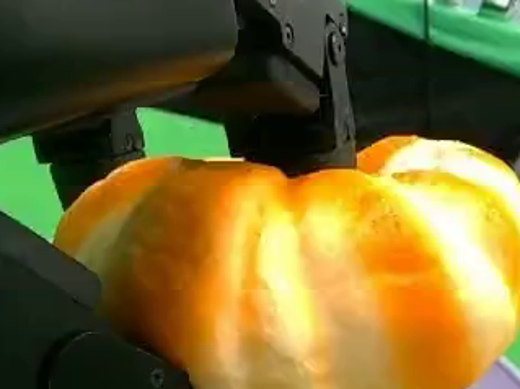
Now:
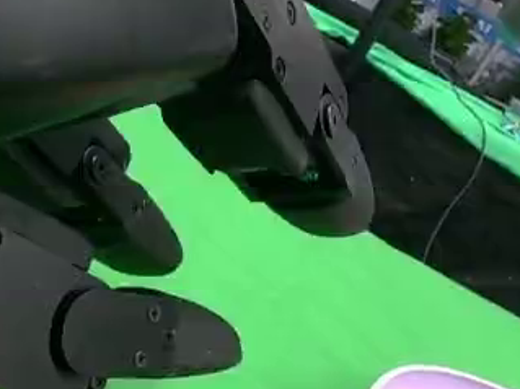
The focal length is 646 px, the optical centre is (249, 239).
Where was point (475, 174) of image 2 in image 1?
hidden
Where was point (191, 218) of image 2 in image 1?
out of view
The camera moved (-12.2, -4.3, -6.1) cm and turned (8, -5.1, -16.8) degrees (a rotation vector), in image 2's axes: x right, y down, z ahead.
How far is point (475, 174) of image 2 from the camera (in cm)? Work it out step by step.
In image 1: hidden, so can't triangulate
Depth: about 91.2 cm
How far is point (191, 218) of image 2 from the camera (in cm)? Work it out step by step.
In image 1: out of view, so can't triangulate
Depth: about 38.1 cm
